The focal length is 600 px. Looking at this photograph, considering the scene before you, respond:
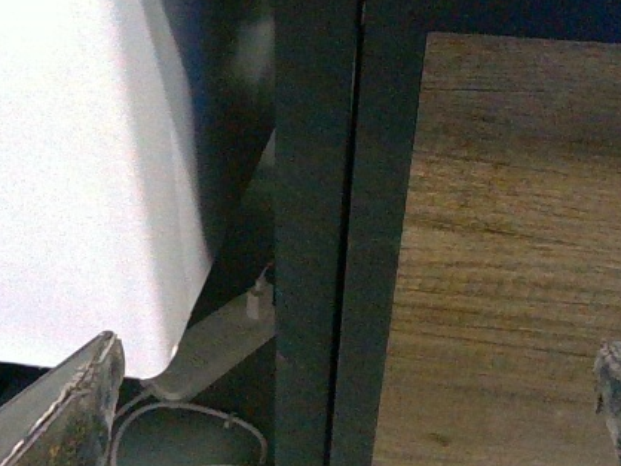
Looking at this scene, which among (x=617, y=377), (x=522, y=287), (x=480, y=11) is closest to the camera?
(x=617, y=377)

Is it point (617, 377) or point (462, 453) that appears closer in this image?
point (617, 377)

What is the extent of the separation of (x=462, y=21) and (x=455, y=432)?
261mm

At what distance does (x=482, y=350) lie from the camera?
34.1cm

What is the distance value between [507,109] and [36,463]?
0.778 ft

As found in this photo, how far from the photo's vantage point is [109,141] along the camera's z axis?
0.24m

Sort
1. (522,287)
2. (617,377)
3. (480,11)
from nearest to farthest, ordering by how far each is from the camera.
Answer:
1. (617,377)
2. (480,11)
3. (522,287)

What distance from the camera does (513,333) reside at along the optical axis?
0.33m

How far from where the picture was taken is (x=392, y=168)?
0.28 m

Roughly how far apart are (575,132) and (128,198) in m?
0.20

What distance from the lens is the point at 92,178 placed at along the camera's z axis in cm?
25.1

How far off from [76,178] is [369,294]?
0.16 m

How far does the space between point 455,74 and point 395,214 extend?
74mm

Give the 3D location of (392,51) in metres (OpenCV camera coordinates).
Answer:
(0.035, -0.076, 0.248)

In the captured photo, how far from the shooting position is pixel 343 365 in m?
0.36

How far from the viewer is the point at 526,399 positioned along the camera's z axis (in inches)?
14.16

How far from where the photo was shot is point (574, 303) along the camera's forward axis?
0.32m

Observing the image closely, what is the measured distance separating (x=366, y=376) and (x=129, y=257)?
165 mm

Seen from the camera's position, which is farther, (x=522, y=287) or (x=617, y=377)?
(x=522, y=287)

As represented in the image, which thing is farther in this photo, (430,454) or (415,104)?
(430,454)

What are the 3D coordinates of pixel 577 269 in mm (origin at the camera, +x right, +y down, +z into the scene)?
(137, 19, 304)

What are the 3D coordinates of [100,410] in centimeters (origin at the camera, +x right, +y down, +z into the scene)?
(-3.2, 2.7, 8.9)

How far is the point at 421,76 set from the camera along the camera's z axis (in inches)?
10.00
